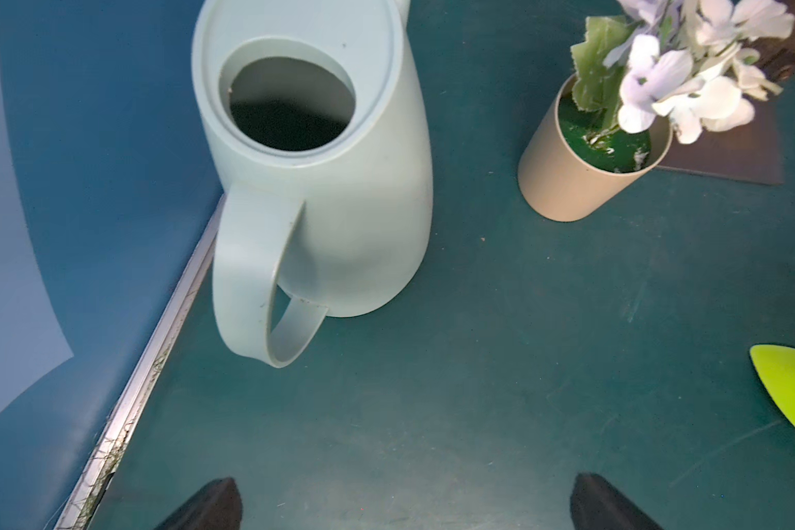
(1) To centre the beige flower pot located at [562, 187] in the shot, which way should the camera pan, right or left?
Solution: right
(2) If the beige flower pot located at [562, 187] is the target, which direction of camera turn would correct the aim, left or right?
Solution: right
